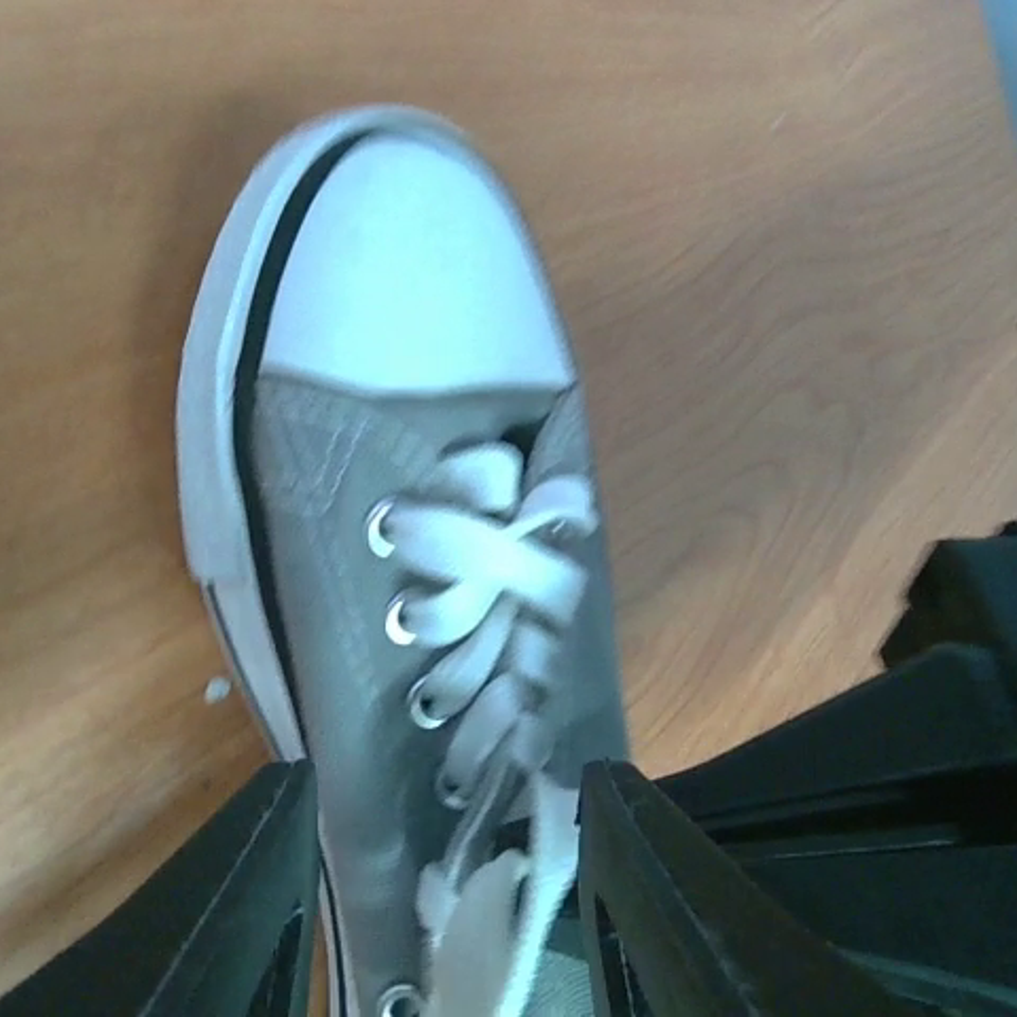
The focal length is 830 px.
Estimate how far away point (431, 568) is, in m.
0.135
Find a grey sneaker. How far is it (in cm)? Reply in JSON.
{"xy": [395, 534], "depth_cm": 13.4}
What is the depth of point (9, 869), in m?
0.133
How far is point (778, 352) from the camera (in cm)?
29.5
